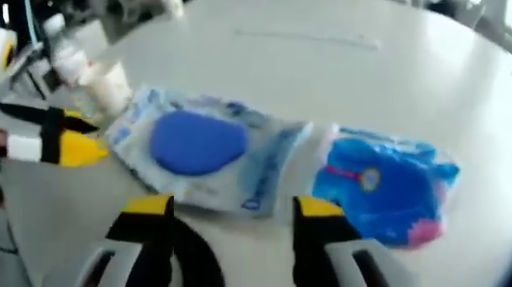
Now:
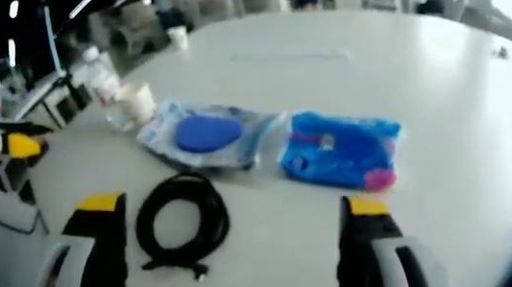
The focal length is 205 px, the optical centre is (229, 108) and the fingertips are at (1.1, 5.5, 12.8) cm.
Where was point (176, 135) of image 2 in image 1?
[153, 142]
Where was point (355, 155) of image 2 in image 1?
[401, 202]
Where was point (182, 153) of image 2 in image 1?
[160, 172]
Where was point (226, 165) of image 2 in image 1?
[226, 209]
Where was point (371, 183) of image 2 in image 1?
[413, 240]
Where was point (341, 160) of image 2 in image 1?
[384, 208]
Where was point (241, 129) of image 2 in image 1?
[246, 139]
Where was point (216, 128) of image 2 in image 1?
[210, 135]
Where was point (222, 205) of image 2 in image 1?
[215, 266]
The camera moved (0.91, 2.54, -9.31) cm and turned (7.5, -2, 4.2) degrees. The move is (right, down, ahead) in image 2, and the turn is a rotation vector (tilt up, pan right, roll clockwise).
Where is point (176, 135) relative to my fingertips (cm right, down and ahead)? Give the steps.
In image 1: (153, 142)
Lens distortion: small
Without the rotation = (153, 142) rotated by (-7.5, 2, -4.2) degrees = (162, 175)
Shift in y = 175 - 135 = 40 px
Pixels from centre = 175 - 108 = 67 px
Depth = (focal length * move down - pixels from centre * move ahead) / shift = (205 * 2.54 - 67 * (-9.31)) / 40 = (520.7 - (-623.77)) / 40 = 1144.47 / 40 = 28.6 cm
Right of the camera ≈ -7.6 cm
Down from the camera ≈ 3.9 cm
Offset = (right, down, depth) - fingertips = (-7.6, 3.9, 28.6) - (1.1, 5.5, 12.8) = (-8.7, -1.6, 15.8) cm
Between the fingers? no
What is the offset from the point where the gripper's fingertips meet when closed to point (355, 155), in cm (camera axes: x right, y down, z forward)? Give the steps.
In image 1: (401, 202)
Lens distortion: too large to triangulate
Depth ≈ 18.1 cm
Right of the camera ≈ 13.3 cm
Down from the camera ≈ 5.0 cm
Offset = (right, down, depth) - fingertips = (13.3, 5.0, 18.1) - (1.1, 5.5, 12.8) = (12.2, -0.5, 5.3) cm
Between the fingers? no
